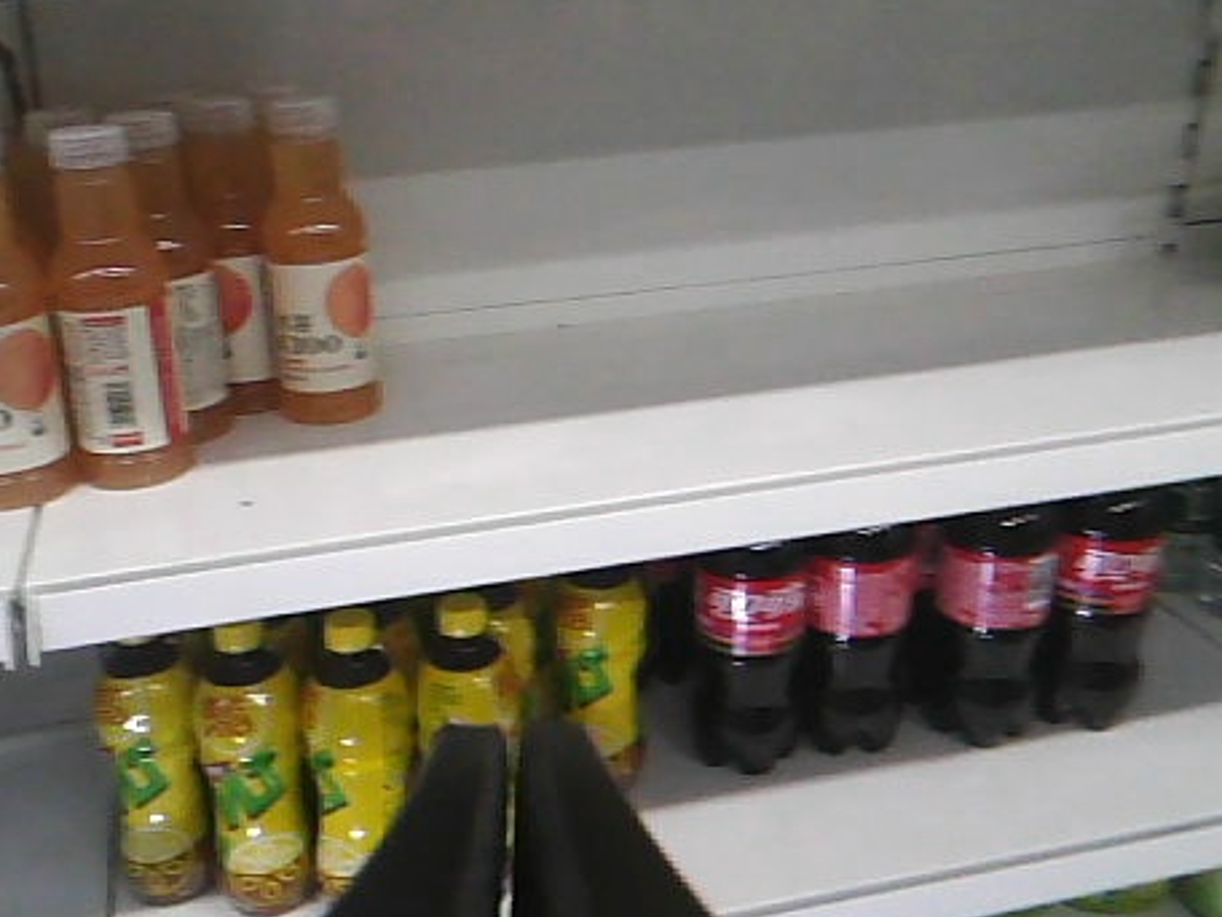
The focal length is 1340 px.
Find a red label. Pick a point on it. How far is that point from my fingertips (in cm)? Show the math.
Where the fingertips would meet: pixel (519, 833), depth: about 12.0 cm
Red label: pixel (749, 618), depth: about 93.3 cm
Forward = object depth - fingertip depth = 93.3 - 12.0 = 81.3 cm
Right of the fingertips: about 16.0 cm
Down from the fingertips: about 5.2 cm
Total distance = sqrt(forward^2 + right^2 + down^2) = sqrt(81.3^2 + 16.0^2 + 5.2^2) = 83.0 cm
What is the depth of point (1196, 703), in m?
1.072
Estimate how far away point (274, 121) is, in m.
0.799
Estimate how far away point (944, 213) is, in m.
1.087
